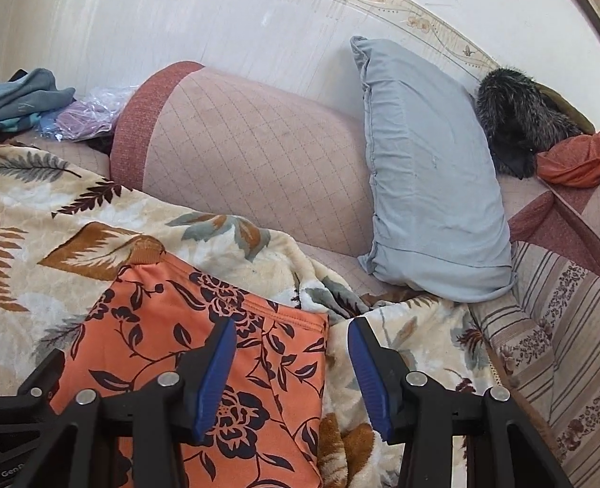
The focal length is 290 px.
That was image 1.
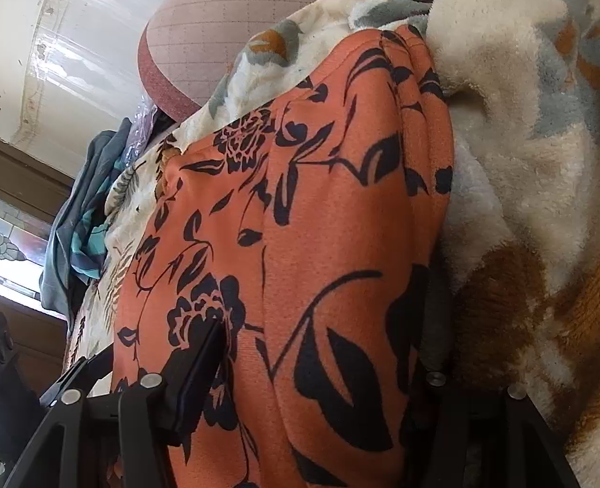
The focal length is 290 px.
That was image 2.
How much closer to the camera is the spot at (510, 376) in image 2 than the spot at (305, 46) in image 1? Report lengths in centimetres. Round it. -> 56
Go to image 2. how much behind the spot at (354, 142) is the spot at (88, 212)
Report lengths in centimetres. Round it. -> 46
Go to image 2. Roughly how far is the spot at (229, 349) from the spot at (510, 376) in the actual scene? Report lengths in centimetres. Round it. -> 10
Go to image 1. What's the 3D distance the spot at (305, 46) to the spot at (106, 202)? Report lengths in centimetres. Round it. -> 59
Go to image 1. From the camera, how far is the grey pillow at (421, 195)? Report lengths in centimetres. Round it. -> 44
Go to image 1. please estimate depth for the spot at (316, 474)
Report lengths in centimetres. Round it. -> 18
